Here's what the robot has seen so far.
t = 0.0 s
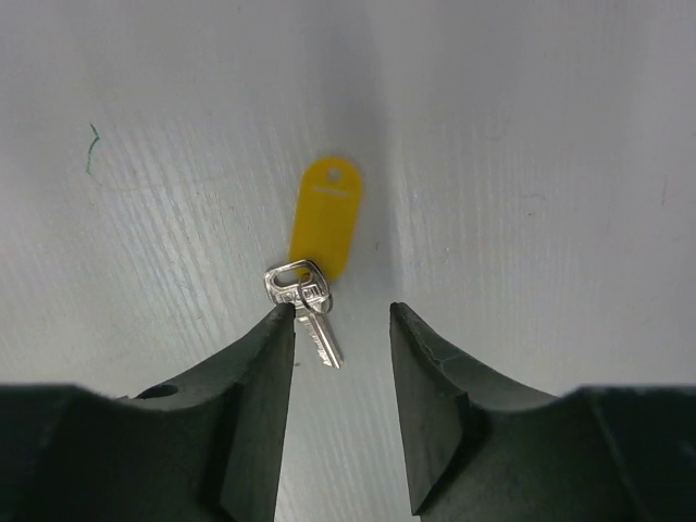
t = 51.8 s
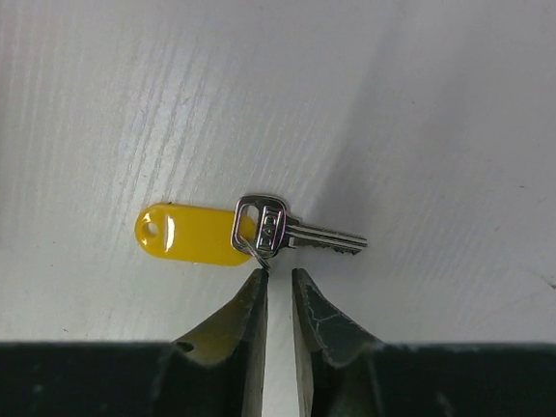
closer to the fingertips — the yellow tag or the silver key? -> the silver key
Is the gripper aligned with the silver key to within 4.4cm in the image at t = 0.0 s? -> yes
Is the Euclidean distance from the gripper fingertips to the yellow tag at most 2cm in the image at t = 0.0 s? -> no
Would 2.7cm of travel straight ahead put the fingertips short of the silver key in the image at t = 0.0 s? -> no
